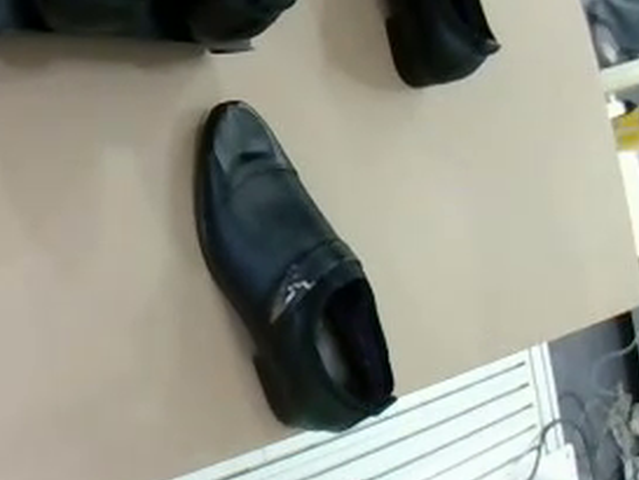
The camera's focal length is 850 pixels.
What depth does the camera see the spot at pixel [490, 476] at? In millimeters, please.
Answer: 1073 mm
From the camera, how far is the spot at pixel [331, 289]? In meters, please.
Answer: 0.627 m
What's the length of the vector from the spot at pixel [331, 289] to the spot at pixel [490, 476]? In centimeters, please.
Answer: 56.6 cm
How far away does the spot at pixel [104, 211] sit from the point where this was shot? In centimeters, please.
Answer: 61.3 cm
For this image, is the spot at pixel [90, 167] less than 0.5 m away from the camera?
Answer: Nope
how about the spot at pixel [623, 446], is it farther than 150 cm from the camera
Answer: Yep
